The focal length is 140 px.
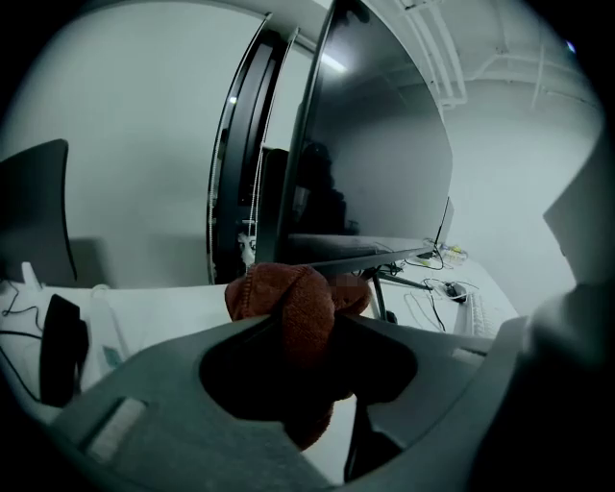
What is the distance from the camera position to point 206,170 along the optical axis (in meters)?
0.328

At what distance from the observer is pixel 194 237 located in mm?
359

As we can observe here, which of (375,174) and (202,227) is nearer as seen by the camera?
(375,174)

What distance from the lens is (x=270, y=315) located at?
0.291ft

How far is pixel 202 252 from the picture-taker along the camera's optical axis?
384 millimetres

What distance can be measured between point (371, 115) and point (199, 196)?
428 millimetres

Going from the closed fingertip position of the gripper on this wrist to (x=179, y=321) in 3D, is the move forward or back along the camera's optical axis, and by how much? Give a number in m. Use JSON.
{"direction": "forward", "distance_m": 0.029}

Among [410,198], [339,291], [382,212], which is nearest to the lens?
[339,291]

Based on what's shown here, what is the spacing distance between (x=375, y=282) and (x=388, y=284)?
0.071 m

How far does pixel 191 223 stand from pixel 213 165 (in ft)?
0.572

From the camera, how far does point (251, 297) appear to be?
95 millimetres

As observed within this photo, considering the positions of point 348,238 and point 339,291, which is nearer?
point 339,291

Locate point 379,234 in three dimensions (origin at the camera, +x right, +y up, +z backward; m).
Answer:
(0.088, 0.010, -0.163)

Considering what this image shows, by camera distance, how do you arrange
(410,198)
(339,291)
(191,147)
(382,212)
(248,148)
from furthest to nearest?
(248,148) → (191,147) → (410,198) → (382,212) → (339,291)

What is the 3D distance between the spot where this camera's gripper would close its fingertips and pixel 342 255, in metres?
0.058

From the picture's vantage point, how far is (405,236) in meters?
0.219

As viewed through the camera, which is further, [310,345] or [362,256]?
[362,256]

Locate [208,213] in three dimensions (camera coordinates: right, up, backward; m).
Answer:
(-0.281, 0.086, -0.367)

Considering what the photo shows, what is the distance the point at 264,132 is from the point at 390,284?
62.2 centimetres

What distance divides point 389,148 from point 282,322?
187mm

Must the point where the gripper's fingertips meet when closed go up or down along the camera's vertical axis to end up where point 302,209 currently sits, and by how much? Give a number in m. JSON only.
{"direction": "up", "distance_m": 0.077}

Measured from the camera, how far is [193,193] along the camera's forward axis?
1.070ft

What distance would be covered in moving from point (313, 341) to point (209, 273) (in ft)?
1.509

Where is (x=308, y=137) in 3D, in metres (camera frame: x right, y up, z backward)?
(0.002, 0.069, -0.082)

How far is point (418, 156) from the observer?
0.165 meters

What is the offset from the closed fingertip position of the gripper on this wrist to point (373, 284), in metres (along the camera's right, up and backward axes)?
(0.154, -0.046, -0.212)

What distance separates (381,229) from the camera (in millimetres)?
161
